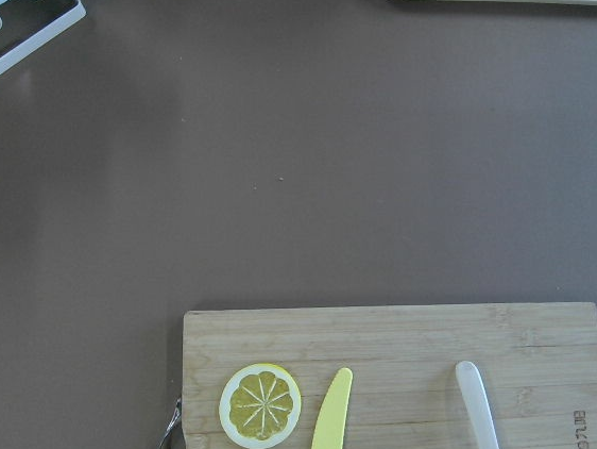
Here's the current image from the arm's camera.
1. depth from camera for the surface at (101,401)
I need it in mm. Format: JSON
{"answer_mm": 357}
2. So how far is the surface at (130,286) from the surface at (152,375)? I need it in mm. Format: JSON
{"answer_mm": 67}
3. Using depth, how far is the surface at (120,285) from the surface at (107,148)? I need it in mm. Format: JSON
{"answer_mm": 107}
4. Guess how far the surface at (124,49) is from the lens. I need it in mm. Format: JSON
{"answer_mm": 405}
